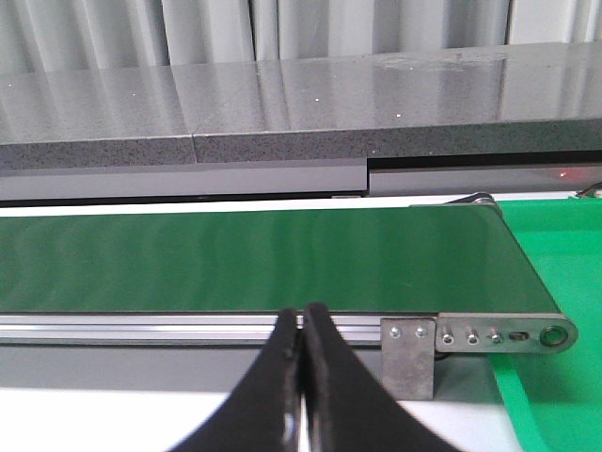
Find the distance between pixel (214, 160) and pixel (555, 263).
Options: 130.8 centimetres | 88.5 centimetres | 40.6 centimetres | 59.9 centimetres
40.6 centimetres
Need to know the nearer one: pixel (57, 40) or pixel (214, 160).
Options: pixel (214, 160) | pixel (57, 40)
pixel (214, 160)
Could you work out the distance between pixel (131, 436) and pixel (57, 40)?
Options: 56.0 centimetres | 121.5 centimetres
121.5 centimetres
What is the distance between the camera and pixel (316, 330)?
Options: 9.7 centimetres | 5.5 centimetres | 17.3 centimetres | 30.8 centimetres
9.7 centimetres
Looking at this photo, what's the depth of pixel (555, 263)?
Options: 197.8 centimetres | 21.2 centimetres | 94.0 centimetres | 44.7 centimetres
44.7 centimetres
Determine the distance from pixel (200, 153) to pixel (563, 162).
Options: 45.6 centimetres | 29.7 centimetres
45.6 centimetres
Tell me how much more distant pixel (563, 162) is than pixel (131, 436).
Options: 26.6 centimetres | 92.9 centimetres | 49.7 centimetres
26.6 centimetres
